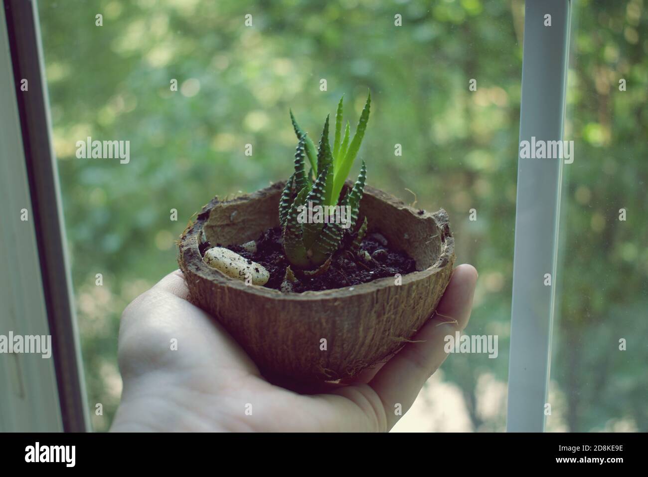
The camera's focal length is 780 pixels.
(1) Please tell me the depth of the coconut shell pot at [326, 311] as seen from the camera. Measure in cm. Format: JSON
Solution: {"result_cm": 30.2}
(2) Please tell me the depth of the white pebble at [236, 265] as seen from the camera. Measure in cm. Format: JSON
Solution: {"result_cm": 33.5}
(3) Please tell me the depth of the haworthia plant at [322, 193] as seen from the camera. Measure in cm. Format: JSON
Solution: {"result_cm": 33.1}
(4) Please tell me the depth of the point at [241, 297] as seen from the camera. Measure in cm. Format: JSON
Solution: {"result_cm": 30.9}
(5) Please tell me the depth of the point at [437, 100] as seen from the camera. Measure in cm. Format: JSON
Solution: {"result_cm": 44.5}
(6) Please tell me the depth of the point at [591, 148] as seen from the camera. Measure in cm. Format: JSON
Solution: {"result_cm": 38.4}
